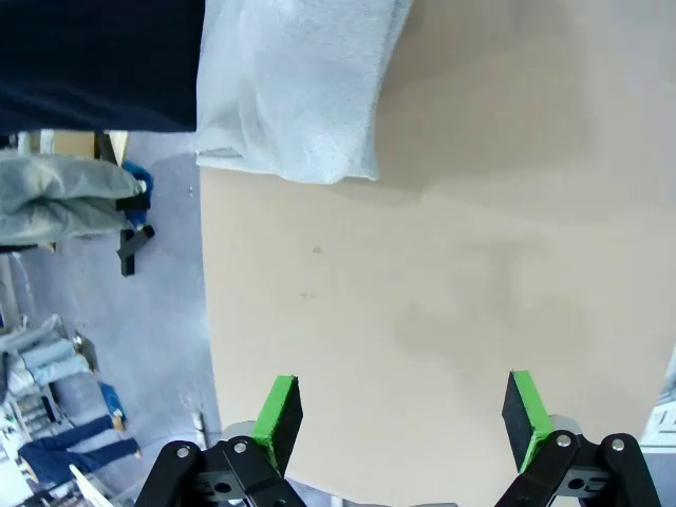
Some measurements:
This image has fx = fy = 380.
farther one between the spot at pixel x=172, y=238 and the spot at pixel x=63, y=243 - The spot at pixel x=63, y=243.
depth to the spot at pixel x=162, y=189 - 180 centimetres.
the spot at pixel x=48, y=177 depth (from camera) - 138 centimetres.
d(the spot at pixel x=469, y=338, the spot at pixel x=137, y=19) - 56 centimetres.
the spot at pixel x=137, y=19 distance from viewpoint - 39 centimetres.
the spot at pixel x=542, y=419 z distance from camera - 9 centimetres.
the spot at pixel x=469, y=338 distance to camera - 36 centimetres.
